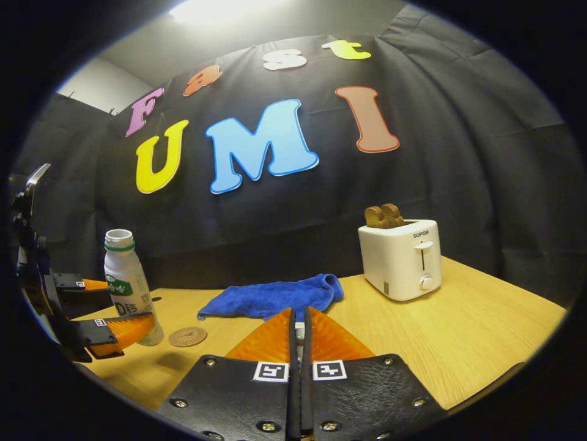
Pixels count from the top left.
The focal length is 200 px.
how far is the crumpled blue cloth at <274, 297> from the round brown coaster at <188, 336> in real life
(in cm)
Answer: 22.6 cm.
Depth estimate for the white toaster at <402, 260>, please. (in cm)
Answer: 29.3 cm.
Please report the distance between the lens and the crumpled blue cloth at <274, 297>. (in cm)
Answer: 42.0 cm.
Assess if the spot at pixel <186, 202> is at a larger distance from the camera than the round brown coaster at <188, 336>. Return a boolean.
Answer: True
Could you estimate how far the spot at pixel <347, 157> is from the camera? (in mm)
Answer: 550 mm.
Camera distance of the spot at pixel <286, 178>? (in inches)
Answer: 22.3 in.
